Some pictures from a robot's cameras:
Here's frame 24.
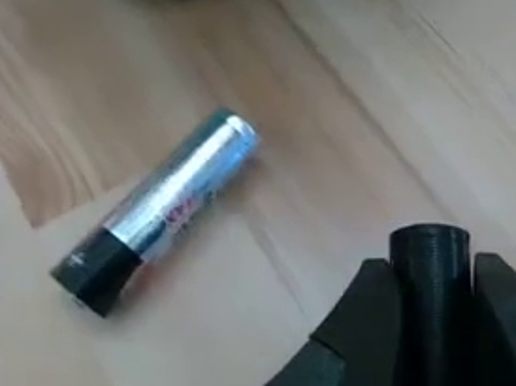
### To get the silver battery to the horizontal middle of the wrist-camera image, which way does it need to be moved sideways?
right

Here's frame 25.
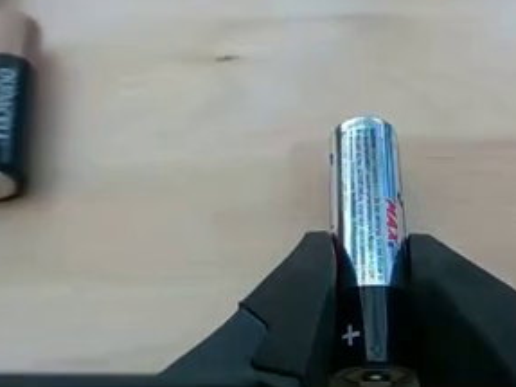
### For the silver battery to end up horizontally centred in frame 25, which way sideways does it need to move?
left

